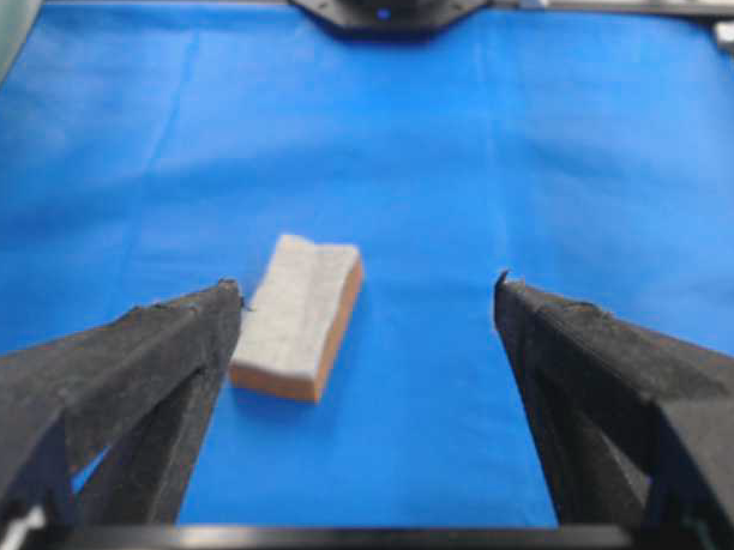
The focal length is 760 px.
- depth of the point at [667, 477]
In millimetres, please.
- 89mm
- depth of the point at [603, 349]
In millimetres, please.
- 112mm
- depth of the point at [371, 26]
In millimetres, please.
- 729mm
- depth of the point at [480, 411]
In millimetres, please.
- 456mm
